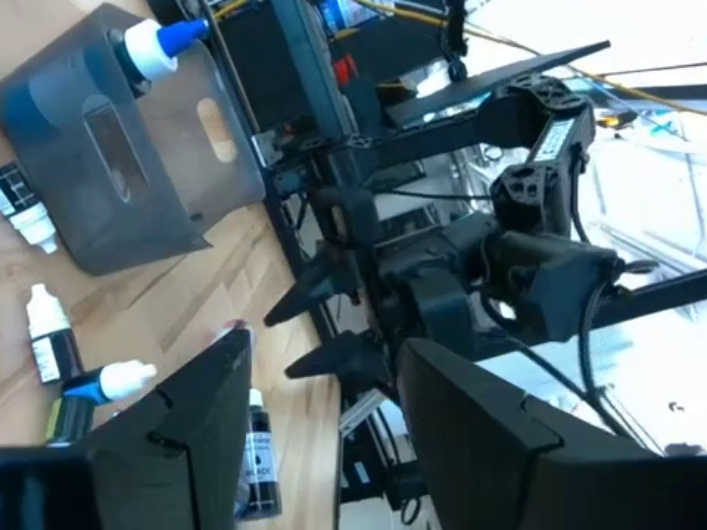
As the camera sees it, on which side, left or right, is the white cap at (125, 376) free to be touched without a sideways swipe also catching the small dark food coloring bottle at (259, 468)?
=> Left.
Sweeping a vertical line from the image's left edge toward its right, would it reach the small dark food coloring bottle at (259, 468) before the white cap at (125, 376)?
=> No.
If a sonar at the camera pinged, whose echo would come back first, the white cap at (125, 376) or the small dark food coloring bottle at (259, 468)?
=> The white cap.
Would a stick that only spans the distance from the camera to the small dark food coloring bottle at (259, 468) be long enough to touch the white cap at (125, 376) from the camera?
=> Yes.
